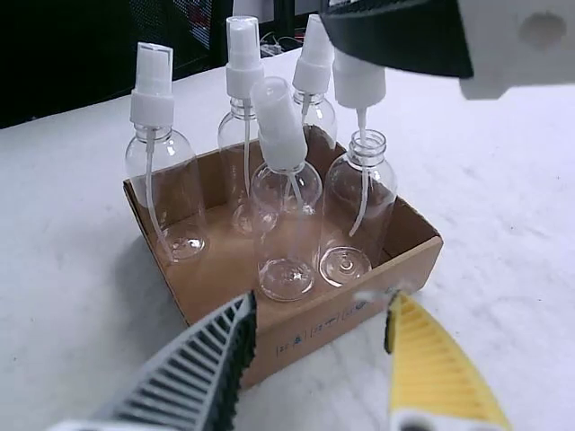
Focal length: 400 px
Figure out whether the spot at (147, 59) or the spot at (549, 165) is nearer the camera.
the spot at (147, 59)
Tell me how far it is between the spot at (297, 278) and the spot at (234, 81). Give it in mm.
about 133 millimetres
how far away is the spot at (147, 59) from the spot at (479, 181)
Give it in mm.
about 301 millimetres
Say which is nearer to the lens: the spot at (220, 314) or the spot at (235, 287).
the spot at (220, 314)
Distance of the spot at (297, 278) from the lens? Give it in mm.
about 273 millimetres
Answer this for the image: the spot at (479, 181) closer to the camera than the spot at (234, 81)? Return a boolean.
false
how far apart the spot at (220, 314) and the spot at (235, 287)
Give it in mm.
about 188 millimetres
